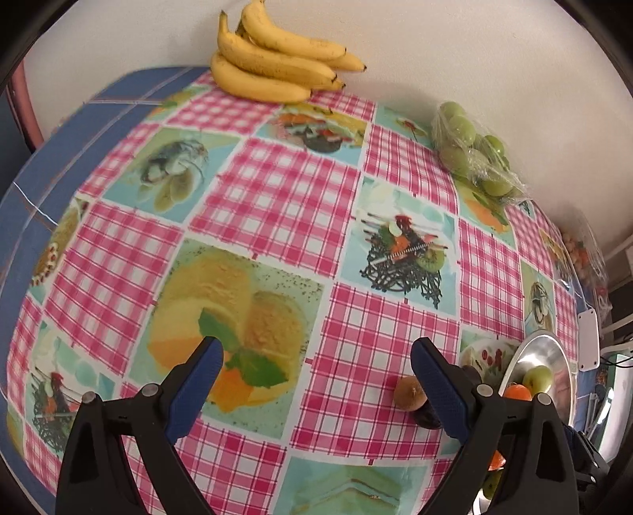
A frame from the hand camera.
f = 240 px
Work out which of the surface at (482, 254) and the surface at (188, 171) is closer to the camera. Answer: the surface at (188, 171)
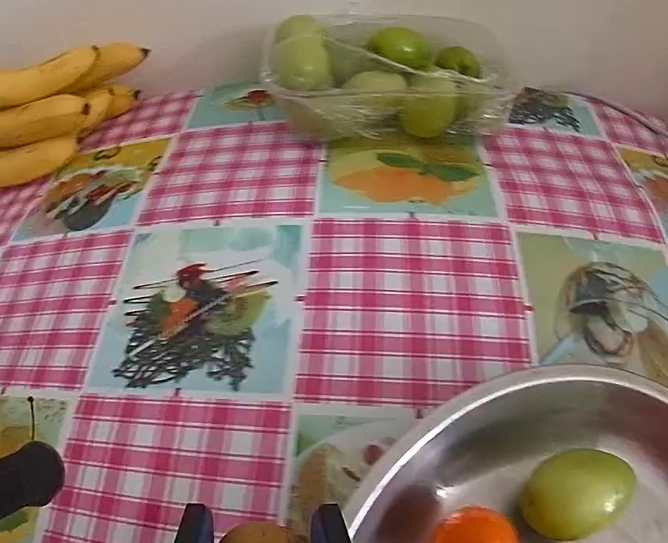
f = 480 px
Work out which of the surface at (490, 356) and the surface at (56, 470) is closer to the camera. Answer: the surface at (56, 470)
